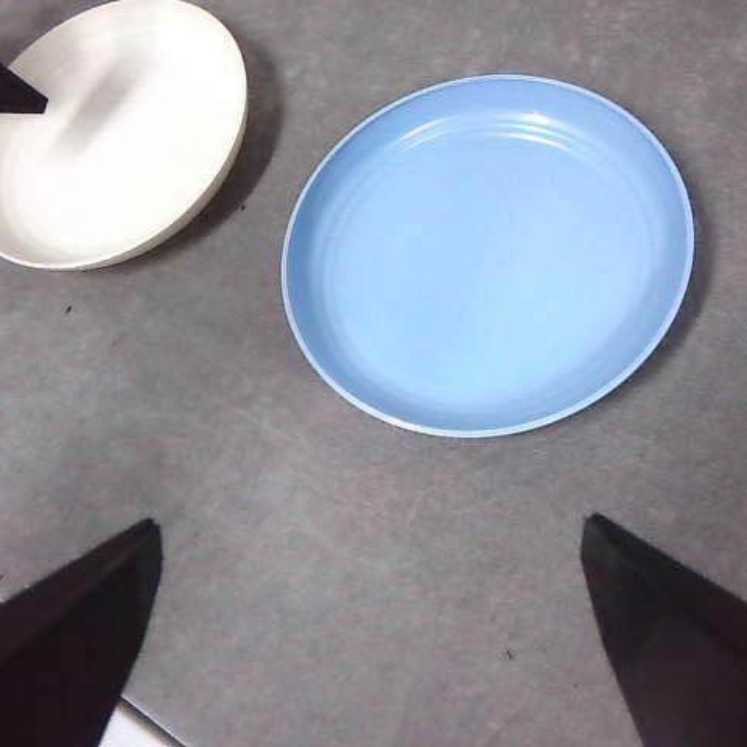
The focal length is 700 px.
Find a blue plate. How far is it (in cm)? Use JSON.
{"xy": [487, 254], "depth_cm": 36.5}
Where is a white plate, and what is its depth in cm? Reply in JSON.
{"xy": [111, 131], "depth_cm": 45.4}
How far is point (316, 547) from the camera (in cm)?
33.7
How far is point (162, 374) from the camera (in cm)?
39.1
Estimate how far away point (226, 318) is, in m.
0.393
